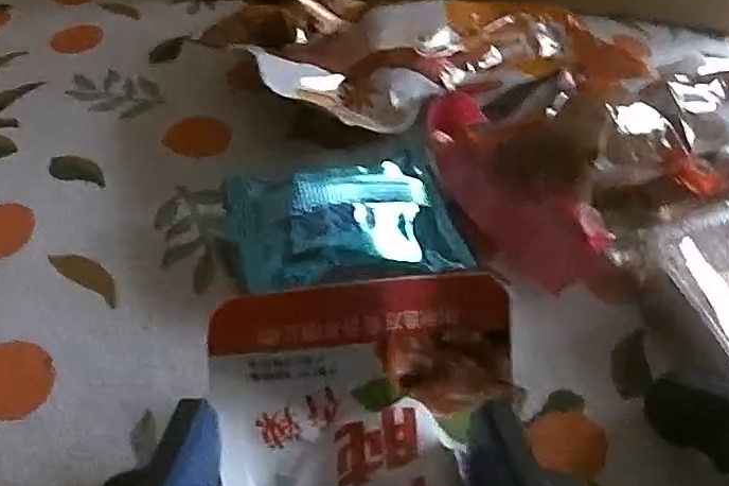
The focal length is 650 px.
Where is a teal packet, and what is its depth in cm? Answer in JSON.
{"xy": [353, 225], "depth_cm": 15.8}
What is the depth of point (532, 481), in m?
0.091
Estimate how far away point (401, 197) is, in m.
0.168
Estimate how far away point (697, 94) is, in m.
0.228
